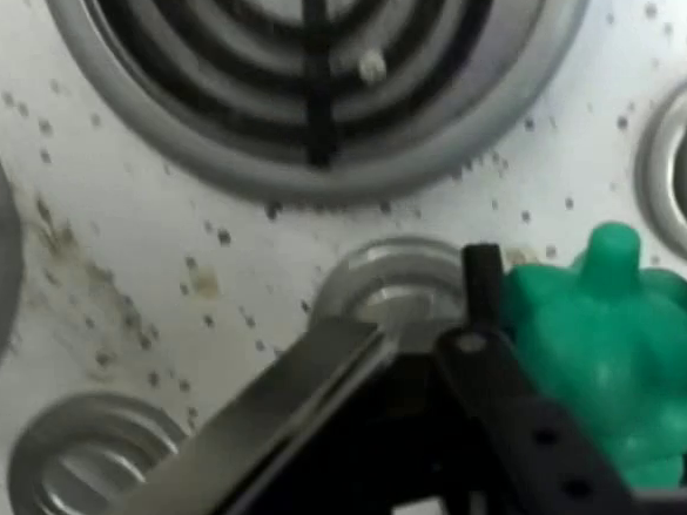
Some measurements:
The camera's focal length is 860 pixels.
Operator: What's the z-distance of the bright green plastic grapes at 615,353 from the camera? [centimeters]
Robot: 14.1 cm or so.
Operator: Compared with the spot at pixel 314,344, is the spot at pixel 40,440 closer to the camera? Return a boolean.
Robot: False
Operator: checking depth order, the spot at pixel 305,127 or the spot at pixel 678,326 nearer the camera?
Robot: The spot at pixel 678,326 is in front.
Operator: How far does the camera sit from the spot at pixel 153,224? [centimeters]
Robot: Depth: 23.9 cm.
Operator: What's the camera depth reading for the spot at pixel 18,243? [centimeters]
Robot: 24.6 cm or so.
Operator: what is distance of the spot at pixel 86,391 to the camera
[centimeters]
Robot: I'd estimate 25.6 cm.
